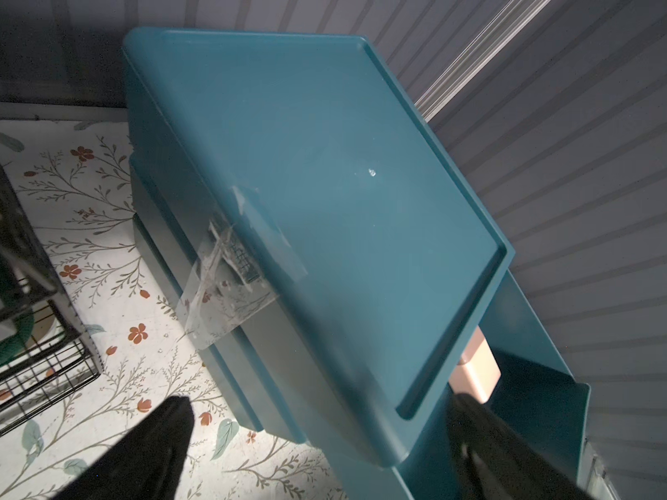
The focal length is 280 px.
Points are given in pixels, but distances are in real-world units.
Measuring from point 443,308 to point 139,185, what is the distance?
0.204m

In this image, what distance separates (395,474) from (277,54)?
0.215 m

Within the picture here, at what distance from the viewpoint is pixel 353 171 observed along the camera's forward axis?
161 millimetres

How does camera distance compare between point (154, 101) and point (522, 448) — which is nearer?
point (522, 448)

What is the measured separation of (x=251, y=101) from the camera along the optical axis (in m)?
0.140

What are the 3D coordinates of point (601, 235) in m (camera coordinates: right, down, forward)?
(0.456, -0.024, 0.510)

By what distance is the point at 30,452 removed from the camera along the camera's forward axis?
193mm

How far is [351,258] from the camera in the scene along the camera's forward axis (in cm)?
13.7

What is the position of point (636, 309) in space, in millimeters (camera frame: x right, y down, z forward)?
(498, 92, 496)

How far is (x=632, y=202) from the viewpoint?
47.5 centimetres

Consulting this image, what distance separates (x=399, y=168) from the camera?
0.187 meters

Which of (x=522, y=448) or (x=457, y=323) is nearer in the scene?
(x=522, y=448)

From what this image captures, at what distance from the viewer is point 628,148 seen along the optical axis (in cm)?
46.6

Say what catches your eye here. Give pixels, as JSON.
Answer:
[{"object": "pink plug", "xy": [476, 372]}]

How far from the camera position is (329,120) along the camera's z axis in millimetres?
167

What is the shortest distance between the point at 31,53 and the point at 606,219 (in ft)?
2.641

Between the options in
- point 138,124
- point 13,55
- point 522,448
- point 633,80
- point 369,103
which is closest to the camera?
point 522,448

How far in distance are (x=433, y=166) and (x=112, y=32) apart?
0.347 meters
